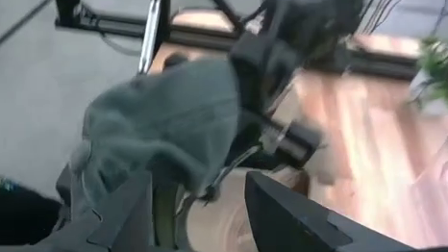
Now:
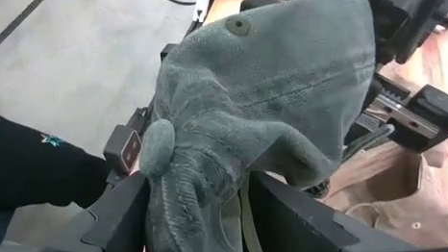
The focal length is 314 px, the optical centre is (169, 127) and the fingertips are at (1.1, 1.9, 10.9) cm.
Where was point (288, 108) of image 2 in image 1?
[174, 135]
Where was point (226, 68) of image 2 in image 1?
[130, 111]
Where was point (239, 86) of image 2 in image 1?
[140, 121]
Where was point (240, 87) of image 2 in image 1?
[141, 122]
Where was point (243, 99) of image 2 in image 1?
[144, 130]
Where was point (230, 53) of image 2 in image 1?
[132, 101]
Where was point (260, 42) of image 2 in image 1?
[152, 94]
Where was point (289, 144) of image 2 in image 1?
[173, 157]
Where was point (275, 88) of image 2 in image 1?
[164, 122]
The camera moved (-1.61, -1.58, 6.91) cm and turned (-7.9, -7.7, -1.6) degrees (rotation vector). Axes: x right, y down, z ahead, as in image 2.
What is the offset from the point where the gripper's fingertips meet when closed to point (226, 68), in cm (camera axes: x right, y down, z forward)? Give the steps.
Match in image 1: (130, 111)
Lens distortion: small
Without the rotation = (130, 111) rotated by (7.9, 7.7, 1.6) degrees = (173, 67)
Shift in x = 173 - 226 = -53 px
Pixels from centre = 173 - 169 = 4 px
Depth = (focal length × move right - pixels from centre × move ahead) / shift = (314 × (-1.61) - 4 × 6.91) / (-53) = (-505.54 - 27.64) / (-53) = -533.18 / (-53) = 10.1 cm
Right of the camera = (x - centre x) × depth / focal length = (226 - 169) × 10.1 / 314 = 1.8 cm
Down from the camera = (y - centre y) × depth / focal length = (68 - 127) × 10.1 / 314 = -1.9 cm
Offset = (right, down, depth) - fingertips = (1.8, -1.9, 10.1) - (1.1, 1.9, 10.9) = (0.7, -3.8, -0.8) cm
Between the fingers? no
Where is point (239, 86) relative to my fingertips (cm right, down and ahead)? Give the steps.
Match in image 1: (140, 121)
Lens distortion: small
Without the rotation = (140, 121) rotated by (7.9, 7.7, 1.6) degrees = (183, 77)
Shift in x = 183 - 239 = -56 px
Pixels from centre = 183 - 169 = 14 px
Depth = (focal length × move right - pixels from centre × move ahead) / shift = (314 × (-1.61) - 14 × 6.91) / (-56) = (-505.54 - 96.74) / (-56) = -602.28 / (-56) = 10.8 cm
Right of the camera = (x - centre x) × depth / focal length = (239 - 169) × 10.8 / 314 = 2.4 cm
Down from the camera = (y - centre y) × depth / focal length = (86 - 127) × 10.8 / 314 = -1.4 cm
Offset = (right, down, depth) - fingertips = (2.4, -1.4, 10.8) - (1.1, 1.9, 10.9) = (1.3, -3.3, -0.1) cm
Between the fingers? no
